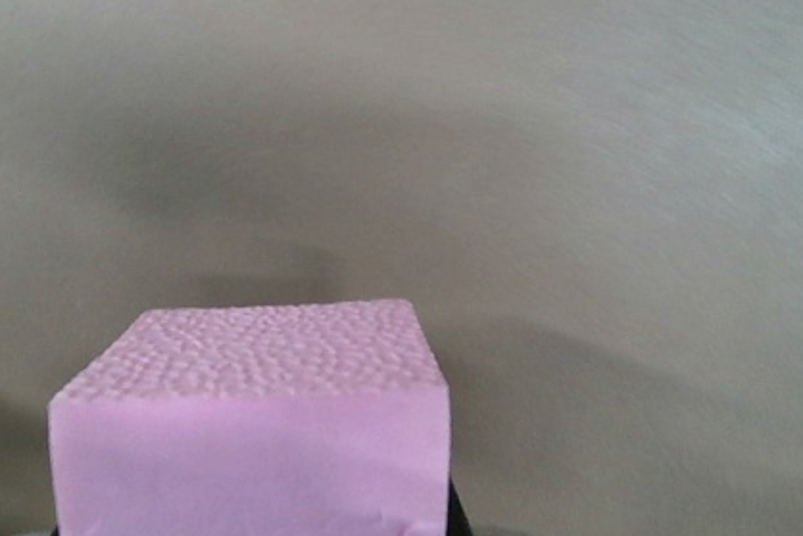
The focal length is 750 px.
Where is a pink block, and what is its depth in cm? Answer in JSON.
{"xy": [250, 458], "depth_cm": 11.0}
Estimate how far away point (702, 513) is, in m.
0.197
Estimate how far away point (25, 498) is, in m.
0.242
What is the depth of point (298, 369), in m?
0.122
